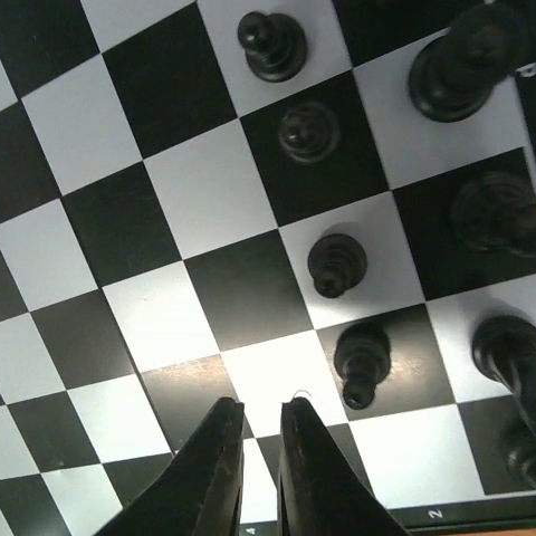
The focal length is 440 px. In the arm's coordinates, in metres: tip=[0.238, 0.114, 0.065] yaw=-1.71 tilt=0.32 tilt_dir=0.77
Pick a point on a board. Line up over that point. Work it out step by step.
Board: at (112, 228)
Spot straight below the gripper: (299, 349)
Gap right in the image ≈ -0.059 m
Gap up in the image ≈ 0.034 m
Image right, in the arm's axes = (cos(yaw), sin(yaw)) = (cos(-1.71), sin(-1.71)) = (-0.139, -0.990)
Image up, in the arm's axes = (-sin(yaw), cos(yaw)) = (0.990, -0.139)
Move = gap right × image right + gap up × image up = -0.059 × (-0.139, -0.990) + 0.034 × (0.990, -0.139) = (0.042, 0.054) m
Target = tip + move = (0.238, 0.114) + (0.042, 0.054) = (0.280, 0.168) m
Length of the move = √(0.042² + 0.054²) = 0.068 m
Lined up to begin with (within 0.02 m)? 0.068 ≥ 0.02, so no
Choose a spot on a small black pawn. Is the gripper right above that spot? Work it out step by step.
Small black pawn: at (274, 39)
Spot straight below the gripper: (299, 349)
Gap right in the image ≈ -0.003 m
Gap up in the image ≈ 0.080 m
Image right, in the arm's axes = (cos(yaw), sin(yaw)) = (cos(-1.71), sin(-1.71)) = (-0.139, -0.990)
Image up, in the arm's axes = (-sin(yaw), cos(yaw)) = (0.990, -0.139)
Move = gap right × image right + gap up × image up = -0.003 × (-0.139, -0.990) + 0.080 × (0.990, -0.139) = (0.080, -0.008) m
Target = tip + move = (0.238, 0.114) + (0.080, -0.008) = (0.318, 0.106) m
Length of the move = √(0.080² + (-0.008)²) = 0.080 m
Lined up (within 0.02 m)? 0.080 ≥ 0.02, so no
